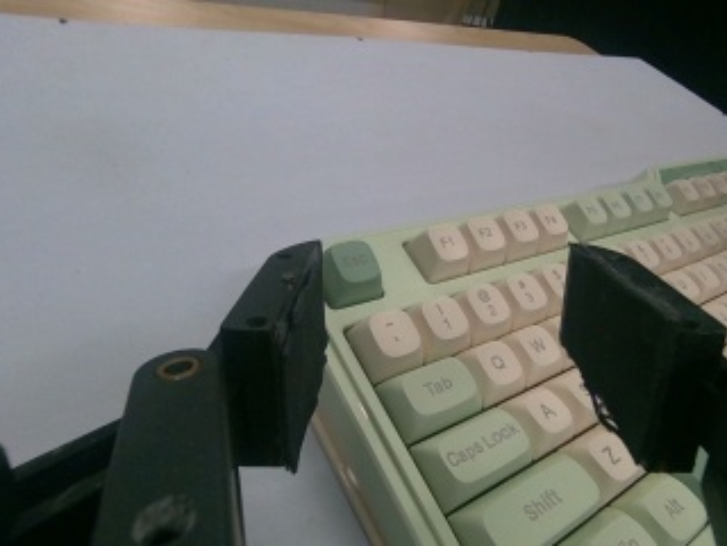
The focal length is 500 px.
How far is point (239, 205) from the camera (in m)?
0.214
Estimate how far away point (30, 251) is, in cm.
16.7
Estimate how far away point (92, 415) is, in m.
0.136
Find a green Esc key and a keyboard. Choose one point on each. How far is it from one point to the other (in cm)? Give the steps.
Green Esc key: pixel (353, 274), depth ≈ 15.0 cm
Keyboard: pixel (478, 458), depth ≈ 12.6 cm
Difference across the image ≈ 5.8 cm
Depth difference = 15.0 - 12.6 = 2.4 cm
Distance = sqrt(difference across the image^2 + depth difference^2) = sqrt(5.8^2 + 2.4^2) = 6.3 cm
